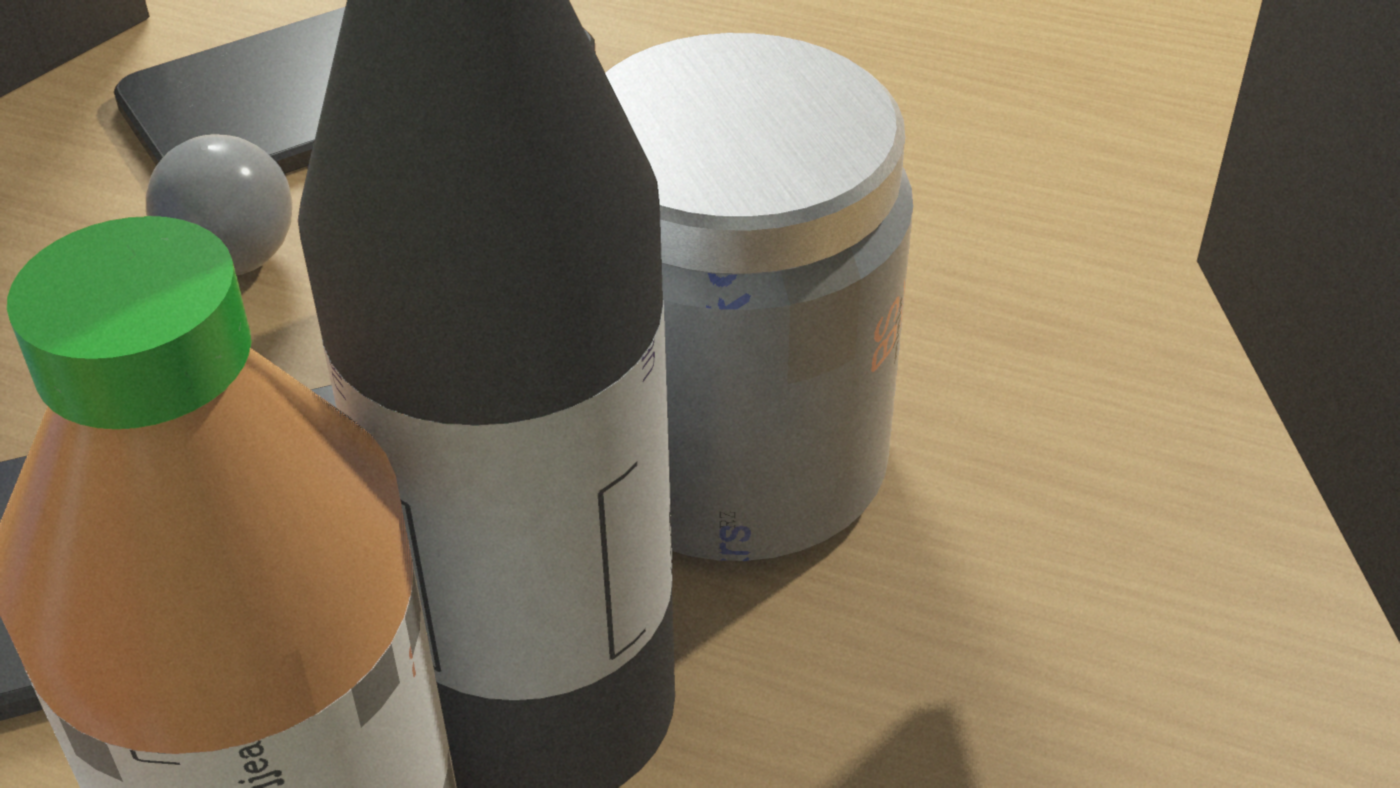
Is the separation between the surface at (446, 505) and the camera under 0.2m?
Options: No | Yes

No

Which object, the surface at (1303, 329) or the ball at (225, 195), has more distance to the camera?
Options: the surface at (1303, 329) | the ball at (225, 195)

the ball at (225, 195)

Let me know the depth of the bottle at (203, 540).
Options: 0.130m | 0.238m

0.238m

